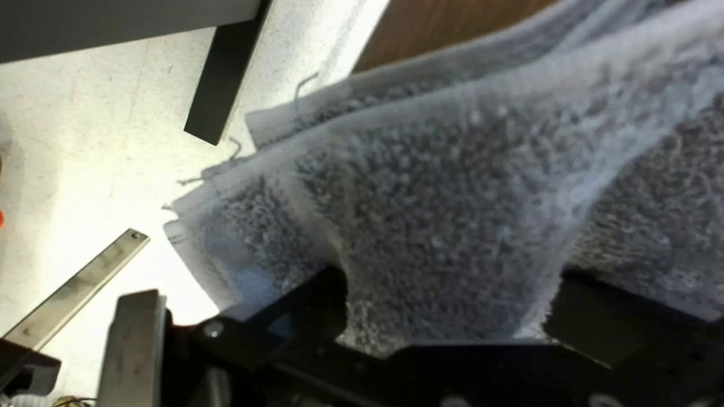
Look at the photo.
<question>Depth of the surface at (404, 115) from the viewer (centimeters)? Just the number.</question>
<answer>9.7</answer>
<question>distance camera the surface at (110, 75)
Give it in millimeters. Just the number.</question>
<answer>854</answer>
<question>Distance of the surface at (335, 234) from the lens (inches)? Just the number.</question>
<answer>4.4</answer>
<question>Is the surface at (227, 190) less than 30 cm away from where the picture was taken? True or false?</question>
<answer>True.</answer>
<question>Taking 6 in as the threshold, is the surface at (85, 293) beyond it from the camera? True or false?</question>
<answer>True.</answer>
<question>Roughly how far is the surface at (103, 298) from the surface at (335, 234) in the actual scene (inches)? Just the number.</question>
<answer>47.8</answer>
